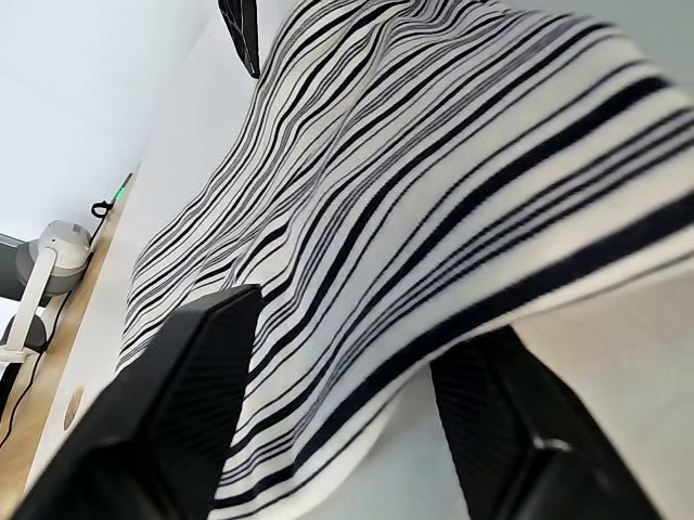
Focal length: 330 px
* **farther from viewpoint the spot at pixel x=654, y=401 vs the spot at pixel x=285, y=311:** The spot at pixel x=285, y=311.
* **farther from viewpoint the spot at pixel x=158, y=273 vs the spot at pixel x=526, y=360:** The spot at pixel x=158, y=273.
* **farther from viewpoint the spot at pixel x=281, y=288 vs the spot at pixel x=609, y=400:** The spot at pixel x=281, y=288.
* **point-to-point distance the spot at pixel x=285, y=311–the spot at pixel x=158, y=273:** 18.6cm.
